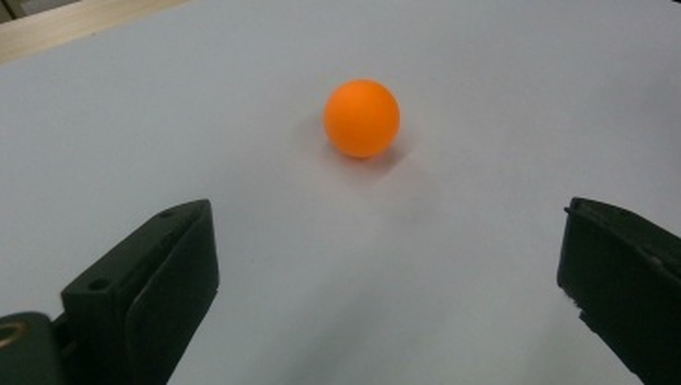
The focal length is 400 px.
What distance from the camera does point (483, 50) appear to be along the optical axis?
295 millimetres

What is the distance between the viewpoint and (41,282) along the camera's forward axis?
0.170 metres

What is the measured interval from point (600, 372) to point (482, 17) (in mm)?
275

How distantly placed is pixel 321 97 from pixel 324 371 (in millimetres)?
163

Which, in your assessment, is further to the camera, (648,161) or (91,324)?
(648,161)

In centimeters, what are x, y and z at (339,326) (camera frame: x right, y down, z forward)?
(0.0, 5.4, 16.2)

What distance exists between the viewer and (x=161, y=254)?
74 millimetres

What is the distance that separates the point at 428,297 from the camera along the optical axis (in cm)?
17.1

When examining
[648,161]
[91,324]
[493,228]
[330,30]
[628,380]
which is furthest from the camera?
[330,30]

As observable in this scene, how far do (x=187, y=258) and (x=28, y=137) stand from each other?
203mm

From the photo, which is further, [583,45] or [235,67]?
[583,45]

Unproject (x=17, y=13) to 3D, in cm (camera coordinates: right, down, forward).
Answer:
(-91.9, -50.8, 115.4)

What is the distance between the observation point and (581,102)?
0.260 m

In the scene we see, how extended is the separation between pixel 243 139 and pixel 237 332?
0.109 metres

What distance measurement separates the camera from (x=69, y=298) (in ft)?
0.199

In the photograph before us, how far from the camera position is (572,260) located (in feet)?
0.254

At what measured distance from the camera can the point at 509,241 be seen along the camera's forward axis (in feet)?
0.625

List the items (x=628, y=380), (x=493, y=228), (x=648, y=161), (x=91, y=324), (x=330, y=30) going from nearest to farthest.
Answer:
(x=91, y=324) → (x=628, y=380) → (x=493, y=228) → (x=648, y=161) → (x=330, y=30)

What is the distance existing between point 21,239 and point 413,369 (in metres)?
0.180

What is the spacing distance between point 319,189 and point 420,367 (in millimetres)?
97

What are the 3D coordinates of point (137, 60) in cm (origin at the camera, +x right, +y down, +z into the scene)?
(-13.4, -8.8, 26.7)

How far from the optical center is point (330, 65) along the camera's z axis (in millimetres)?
275

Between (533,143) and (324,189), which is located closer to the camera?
(324,189)
